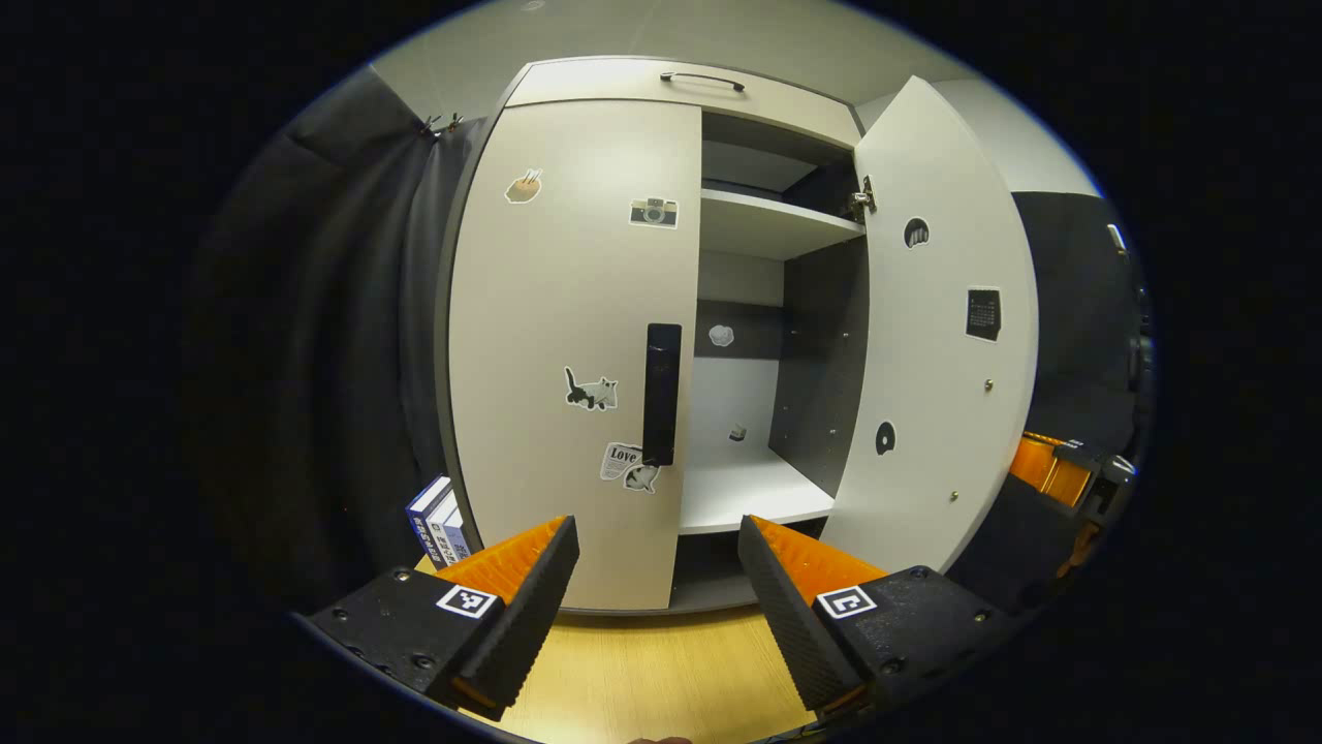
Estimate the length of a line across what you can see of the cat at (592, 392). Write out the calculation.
Actual size ≈ 4.8 cm
Edge pixels: (567, 385), (617, 400)
Size in the image = √((617 - 567)² + (400 - 385)²) = 52 px
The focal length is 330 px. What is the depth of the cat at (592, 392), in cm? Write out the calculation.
Distance = focal length · actual size / size in the image = 330 · 4.8 / 52 = 30.5 cm
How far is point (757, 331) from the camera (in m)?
0.611
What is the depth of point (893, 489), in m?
0.281
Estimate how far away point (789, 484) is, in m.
0.479
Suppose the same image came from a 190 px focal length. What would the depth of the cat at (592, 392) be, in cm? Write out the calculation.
Distance = focal length · actual size / size in the image = 190 · 4.8 / 52 = 17.5 cm
